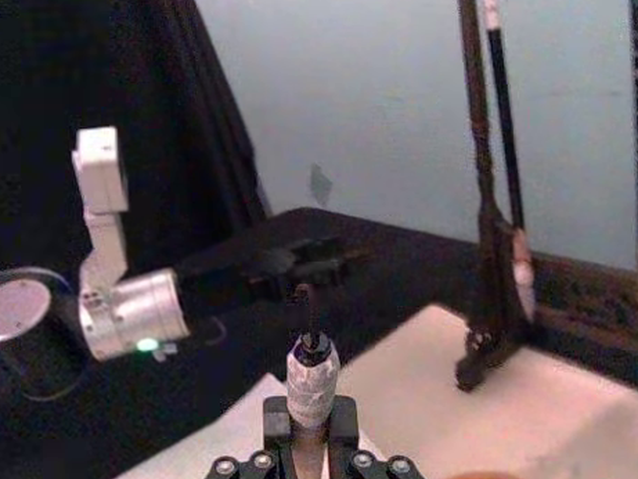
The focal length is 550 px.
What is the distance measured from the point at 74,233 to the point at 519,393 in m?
0.762

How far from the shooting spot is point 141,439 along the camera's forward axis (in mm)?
488

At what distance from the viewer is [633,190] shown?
0.499 m

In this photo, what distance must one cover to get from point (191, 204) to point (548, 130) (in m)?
0.676

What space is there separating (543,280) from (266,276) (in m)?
0.202

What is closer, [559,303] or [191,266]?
[559,303]

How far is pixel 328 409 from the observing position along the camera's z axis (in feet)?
0.487

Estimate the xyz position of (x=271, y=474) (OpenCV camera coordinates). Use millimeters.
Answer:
(-12, 58, 134)

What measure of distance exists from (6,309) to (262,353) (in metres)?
0.262

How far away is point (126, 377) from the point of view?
0.593 metres

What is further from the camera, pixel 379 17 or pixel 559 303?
pixel 379 17

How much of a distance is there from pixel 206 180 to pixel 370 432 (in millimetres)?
705

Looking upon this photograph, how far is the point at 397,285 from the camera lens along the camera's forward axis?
2.053 feet

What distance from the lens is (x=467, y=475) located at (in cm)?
35.0

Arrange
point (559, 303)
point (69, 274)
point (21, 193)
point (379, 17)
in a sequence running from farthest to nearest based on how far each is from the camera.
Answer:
1. point (69, 274)
2. point (21, 193)
3. point (379, 17)
4. point (559, 303)

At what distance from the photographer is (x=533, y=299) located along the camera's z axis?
0.409 m

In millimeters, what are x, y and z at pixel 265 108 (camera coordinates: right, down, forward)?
(-93, -224, 930)

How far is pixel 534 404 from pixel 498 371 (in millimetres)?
46

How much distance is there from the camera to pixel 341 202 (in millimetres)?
880

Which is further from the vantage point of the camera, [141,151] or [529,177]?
[141,151]

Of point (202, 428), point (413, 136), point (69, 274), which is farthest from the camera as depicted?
point (69, 274)

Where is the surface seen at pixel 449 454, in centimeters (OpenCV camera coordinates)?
(9.2, 15.3, 39.3)

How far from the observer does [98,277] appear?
1.221 feet
